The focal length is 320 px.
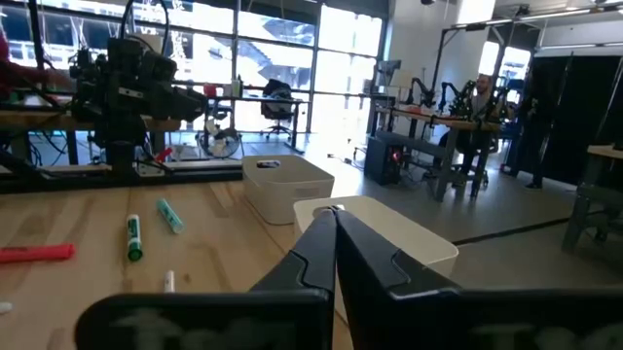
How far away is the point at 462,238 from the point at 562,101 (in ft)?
9.33

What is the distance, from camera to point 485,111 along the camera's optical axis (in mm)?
3335

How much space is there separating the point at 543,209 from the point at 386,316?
13.239ft

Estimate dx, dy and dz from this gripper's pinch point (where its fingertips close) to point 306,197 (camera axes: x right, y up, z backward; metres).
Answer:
(-0.017, -0.026, -0.456)

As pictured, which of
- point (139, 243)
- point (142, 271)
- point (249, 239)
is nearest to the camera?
point (142, 271)

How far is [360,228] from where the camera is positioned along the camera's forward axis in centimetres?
8.9

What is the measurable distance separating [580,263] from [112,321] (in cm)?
298.6

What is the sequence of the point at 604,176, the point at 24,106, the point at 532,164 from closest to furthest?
the point at 24,106, the point at 604,176, the point at 532,164

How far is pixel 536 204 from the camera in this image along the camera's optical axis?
3387 mm

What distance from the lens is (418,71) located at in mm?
4666

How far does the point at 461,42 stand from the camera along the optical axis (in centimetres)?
434.0

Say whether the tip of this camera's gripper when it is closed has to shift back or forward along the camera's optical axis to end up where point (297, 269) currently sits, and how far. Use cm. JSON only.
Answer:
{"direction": "back", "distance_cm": 4.3}

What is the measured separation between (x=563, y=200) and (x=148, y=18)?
5351mm

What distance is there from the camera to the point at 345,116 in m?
5.35

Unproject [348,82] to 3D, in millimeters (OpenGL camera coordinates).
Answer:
(634, 1503, -5253)

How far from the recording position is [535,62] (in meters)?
4.00

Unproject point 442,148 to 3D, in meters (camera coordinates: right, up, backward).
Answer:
(1.400, 0.261, -3.344)

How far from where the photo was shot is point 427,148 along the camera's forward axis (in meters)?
3.45

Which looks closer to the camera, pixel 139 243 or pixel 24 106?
pixel 139 243

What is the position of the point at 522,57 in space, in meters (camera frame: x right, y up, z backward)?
(2.934, 1.590, -4.339)

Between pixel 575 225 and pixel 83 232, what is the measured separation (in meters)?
3.10

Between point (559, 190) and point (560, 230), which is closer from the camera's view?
point (560, 230)

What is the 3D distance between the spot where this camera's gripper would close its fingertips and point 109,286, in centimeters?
37.6

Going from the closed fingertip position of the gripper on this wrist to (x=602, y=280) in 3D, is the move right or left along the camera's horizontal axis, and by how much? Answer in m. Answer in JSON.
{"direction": "right", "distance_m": 1.876}

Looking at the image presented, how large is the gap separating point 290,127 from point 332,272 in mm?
5161

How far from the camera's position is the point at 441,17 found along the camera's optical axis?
4.43m

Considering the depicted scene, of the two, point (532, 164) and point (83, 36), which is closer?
point (83, 36)
